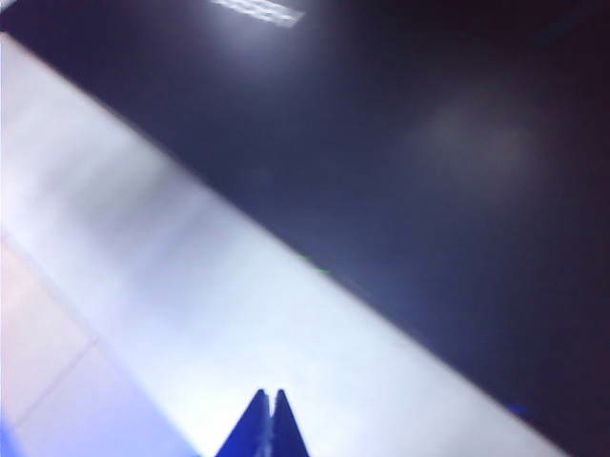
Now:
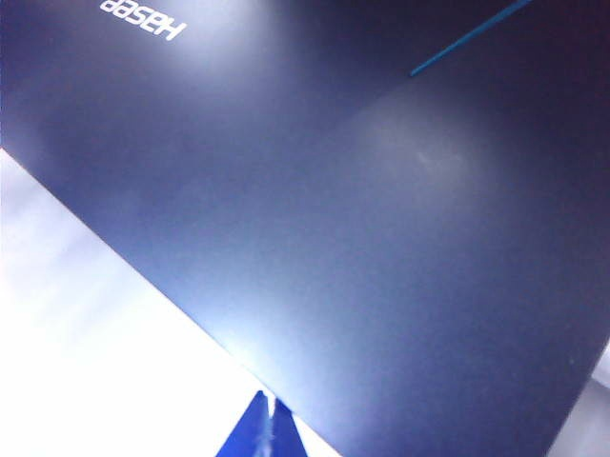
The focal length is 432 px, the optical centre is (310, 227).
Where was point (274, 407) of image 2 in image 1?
on the gripper
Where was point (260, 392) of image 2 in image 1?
on the gripper
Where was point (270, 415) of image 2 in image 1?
on the gripper
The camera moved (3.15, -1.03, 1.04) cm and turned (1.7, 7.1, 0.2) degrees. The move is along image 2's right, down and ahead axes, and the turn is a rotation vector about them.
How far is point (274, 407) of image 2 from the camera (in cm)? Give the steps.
Match in image 1: it moves with the camera, so can't triangulate
Estimated depth: about 8.7 cm
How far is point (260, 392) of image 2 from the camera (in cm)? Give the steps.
Match in image 1: it moves with the camera, so can't triangulate
Estimated depth: about 9.1 cm
